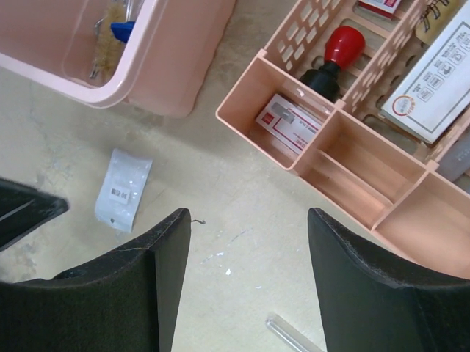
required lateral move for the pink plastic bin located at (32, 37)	left
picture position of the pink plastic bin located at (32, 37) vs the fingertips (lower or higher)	higher
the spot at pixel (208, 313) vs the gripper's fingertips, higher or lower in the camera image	lower
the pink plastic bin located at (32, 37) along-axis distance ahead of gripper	26.6 cm
